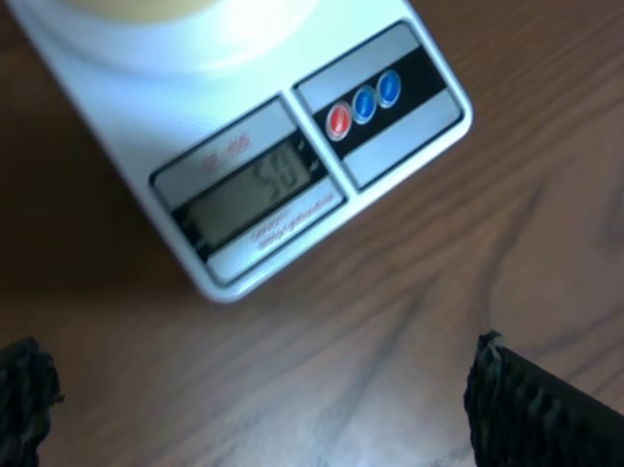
Judging from the image, the display is about 5.3 centimeters long.
The real width of the display is roughly 1.9 centimeters.
Relative to the camera, the pale yellow bowl sits at a depth of 15.5 centimeters.
The range from the camera to the display is 20.0 centimeters.
Measured from the camera, the white scale is 20.3 centimeters away.
The estimated depth of the red button from the camera is 20.9 centimeters.
